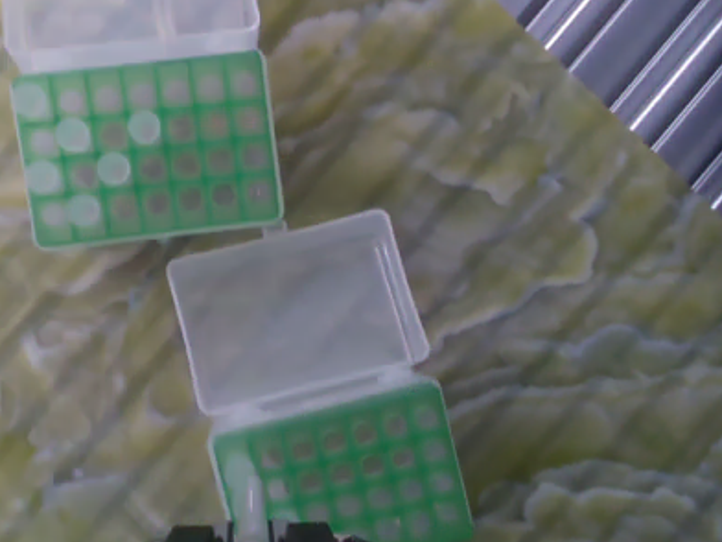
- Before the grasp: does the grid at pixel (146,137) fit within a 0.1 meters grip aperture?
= Yes.
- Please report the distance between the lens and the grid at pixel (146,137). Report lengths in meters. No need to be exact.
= 0.40
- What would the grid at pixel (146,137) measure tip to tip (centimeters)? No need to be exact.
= 12
